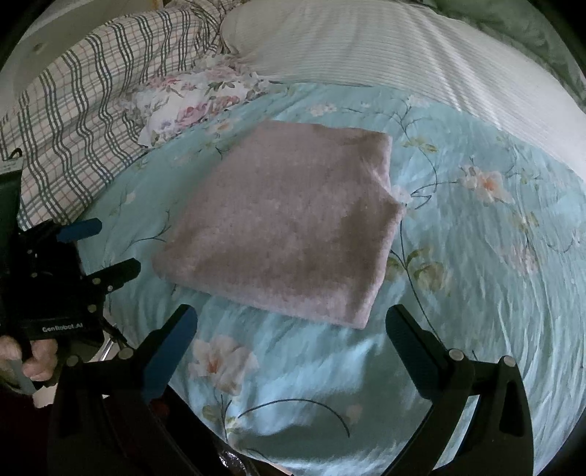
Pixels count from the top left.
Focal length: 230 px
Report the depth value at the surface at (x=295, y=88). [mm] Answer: about 543 mm
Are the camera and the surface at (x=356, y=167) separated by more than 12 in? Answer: no
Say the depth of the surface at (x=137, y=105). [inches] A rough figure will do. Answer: about 18 in
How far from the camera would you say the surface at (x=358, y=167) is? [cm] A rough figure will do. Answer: about 22 cm
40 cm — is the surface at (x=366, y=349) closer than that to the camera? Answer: yes
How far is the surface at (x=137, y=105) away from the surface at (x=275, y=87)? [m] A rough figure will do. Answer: about 0.42 m
